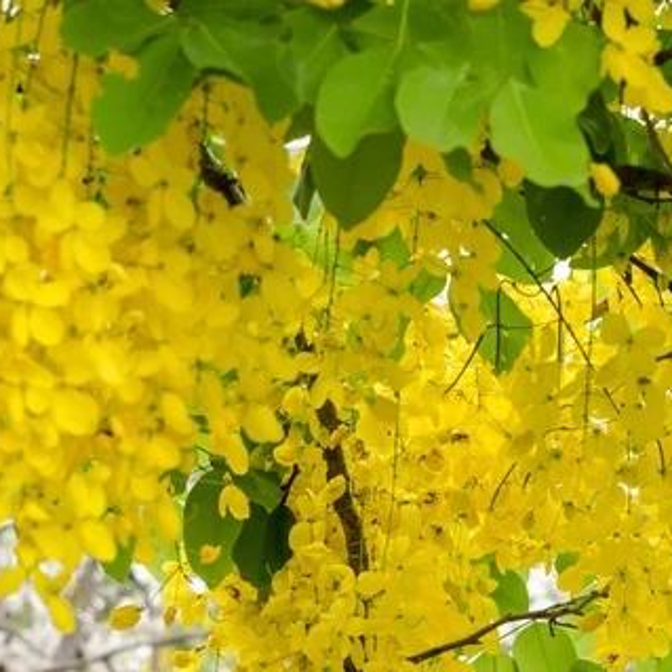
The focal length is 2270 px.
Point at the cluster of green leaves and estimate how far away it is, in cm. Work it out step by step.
Location: (234, 534)
Endpoints: (213, 462), (264, 593)
Size in the image = √((264 − 213)² + (593 − 462)²) = 141 px
Physical size ≈ 11.4 cm
Distance from the camera = focal length × physical size ÷ size in the image = 2270 × 11.4 ÷ 141 = 183.5 cm
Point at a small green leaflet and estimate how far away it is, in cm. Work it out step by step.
Location: (144, 95)
Endpoints: (104, 148), (182, 41)
Size in the image = √((182 − 104)² + (148 − 41)²) = 132 px
Physical size ≈ 7.6 cm
Distance from the camera = focal length × physical size ÷ size in the image = 2270 × 7.6 ÷ 132 = 130.7 cm
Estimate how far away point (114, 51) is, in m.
1.30
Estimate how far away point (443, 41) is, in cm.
129.7
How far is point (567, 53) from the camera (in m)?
1.29
